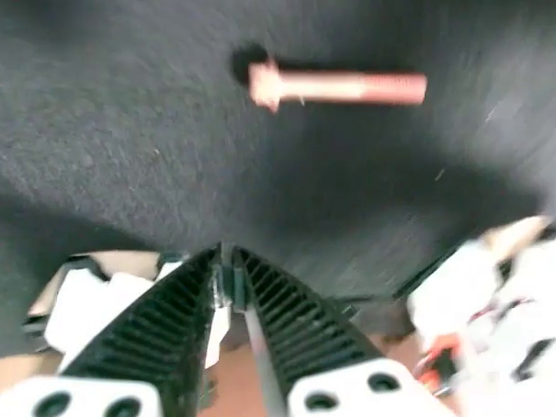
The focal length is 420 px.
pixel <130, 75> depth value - 17.9 cm.
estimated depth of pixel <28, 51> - 17.5 cm.
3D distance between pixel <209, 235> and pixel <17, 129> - 10.7 cm.
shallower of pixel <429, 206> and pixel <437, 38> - Pixel <437, 38>.
